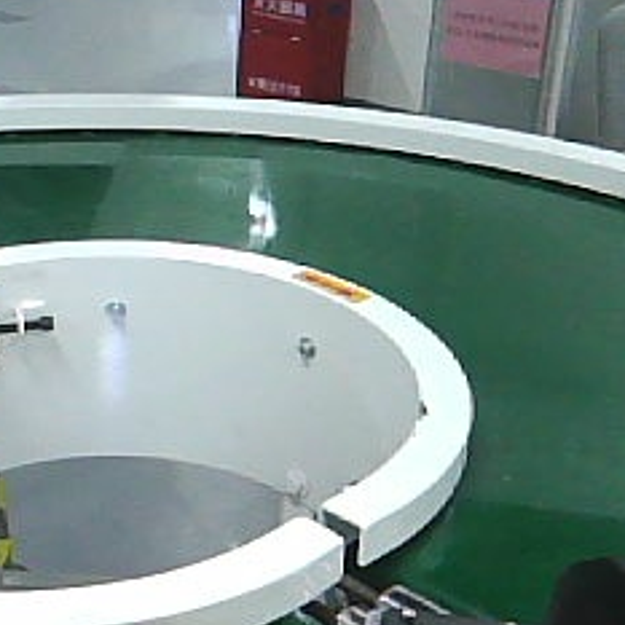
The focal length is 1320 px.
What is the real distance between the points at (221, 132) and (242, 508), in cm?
85.0
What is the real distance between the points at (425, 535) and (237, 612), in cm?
17.7
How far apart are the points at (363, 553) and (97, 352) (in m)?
0.525
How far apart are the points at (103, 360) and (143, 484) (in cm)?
102.9
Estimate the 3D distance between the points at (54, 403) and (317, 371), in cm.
28.2
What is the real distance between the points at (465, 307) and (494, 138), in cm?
43.4
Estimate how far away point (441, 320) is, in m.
1.240
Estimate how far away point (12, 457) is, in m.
1.361
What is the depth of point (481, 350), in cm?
118.4
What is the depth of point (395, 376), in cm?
111.0
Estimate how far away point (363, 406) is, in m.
1.185
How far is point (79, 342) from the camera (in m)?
1.332
